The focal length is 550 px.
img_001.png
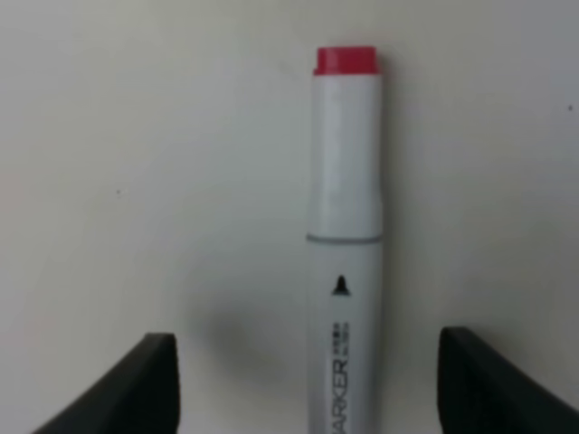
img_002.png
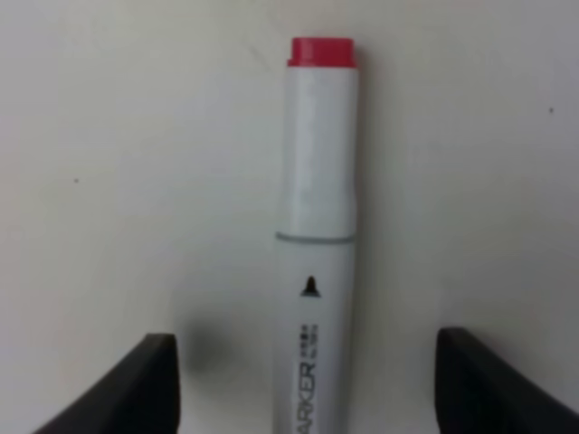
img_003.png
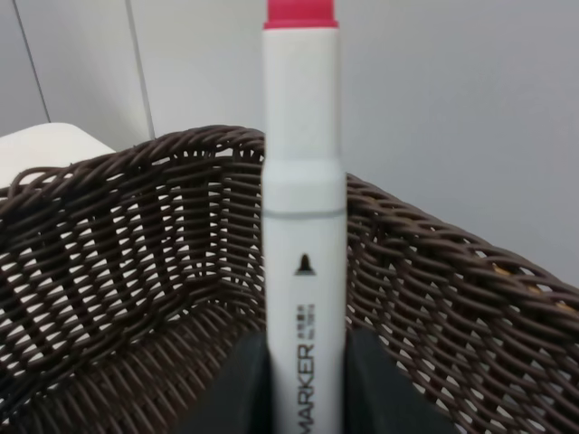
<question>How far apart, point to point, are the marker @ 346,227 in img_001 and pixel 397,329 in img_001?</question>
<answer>0.035 m.</answer>
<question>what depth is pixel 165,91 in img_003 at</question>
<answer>0.521 m.</answer>
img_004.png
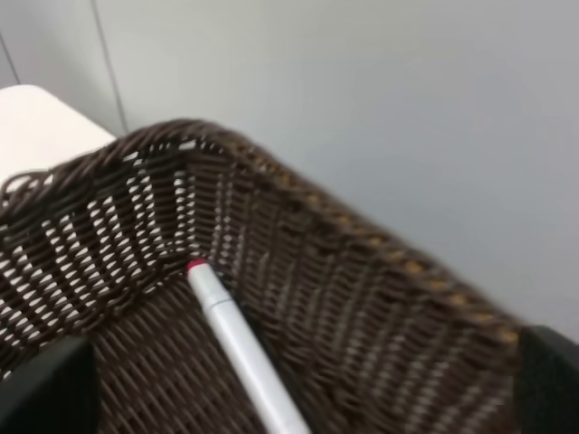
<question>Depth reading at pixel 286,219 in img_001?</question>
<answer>0.130 m.</answer>
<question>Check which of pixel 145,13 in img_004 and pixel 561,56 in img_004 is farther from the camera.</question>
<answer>Pixel 145,13 in img_004.</answer>
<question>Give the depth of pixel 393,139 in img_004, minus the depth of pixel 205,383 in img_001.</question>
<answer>0.221 m.</answer>
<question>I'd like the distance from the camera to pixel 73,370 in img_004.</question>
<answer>0.099 m.</answer>
